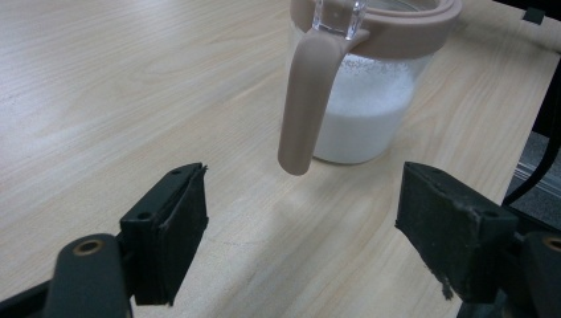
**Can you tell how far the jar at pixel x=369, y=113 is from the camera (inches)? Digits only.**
6.0

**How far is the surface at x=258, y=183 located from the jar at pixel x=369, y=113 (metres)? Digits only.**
0.074

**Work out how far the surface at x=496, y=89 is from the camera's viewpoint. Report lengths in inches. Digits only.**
10.1

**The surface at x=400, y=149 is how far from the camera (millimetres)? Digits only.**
199

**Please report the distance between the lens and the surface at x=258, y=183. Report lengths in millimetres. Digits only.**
172

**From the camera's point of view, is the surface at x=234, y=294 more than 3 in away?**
Yes.

